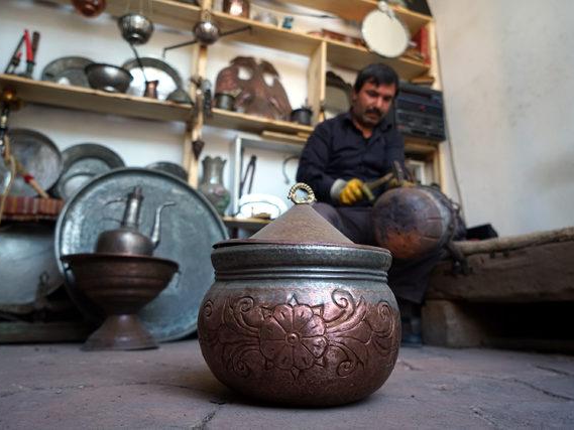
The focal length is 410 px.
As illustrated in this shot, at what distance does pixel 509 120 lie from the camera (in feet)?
9.70

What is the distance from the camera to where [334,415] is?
770 mm

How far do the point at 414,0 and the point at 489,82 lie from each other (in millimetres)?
1195

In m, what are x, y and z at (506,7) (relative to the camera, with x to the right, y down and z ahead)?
(1.59, -1.50, 3.04)

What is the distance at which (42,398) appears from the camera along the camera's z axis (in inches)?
34.4

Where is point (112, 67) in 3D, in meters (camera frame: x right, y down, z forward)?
(-1.07, -0.90, 2.51)

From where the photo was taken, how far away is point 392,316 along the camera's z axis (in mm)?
863

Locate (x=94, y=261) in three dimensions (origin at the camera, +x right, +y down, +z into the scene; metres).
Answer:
(-0.82, 0.20, 1.74)

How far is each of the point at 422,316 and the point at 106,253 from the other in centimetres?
167

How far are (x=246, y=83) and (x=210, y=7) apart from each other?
57cm

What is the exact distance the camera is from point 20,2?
2.77 metres

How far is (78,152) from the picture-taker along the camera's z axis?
2.67m

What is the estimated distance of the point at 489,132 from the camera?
314 cm

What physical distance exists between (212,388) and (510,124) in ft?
9.27

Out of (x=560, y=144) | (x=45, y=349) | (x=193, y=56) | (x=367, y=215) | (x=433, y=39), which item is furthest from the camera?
(x=433, y=39)

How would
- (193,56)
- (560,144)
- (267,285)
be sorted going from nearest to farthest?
(267,285) < (560,144) < (193,56)

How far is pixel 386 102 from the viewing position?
7.87ft

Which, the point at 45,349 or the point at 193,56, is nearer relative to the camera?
the point at 45,349

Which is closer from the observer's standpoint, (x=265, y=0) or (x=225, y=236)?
(x=225, y=236)

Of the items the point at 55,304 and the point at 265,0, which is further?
the point at 265,0

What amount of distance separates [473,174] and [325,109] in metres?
1.26

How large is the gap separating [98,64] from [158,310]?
5.00ft

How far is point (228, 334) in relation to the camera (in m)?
0.80
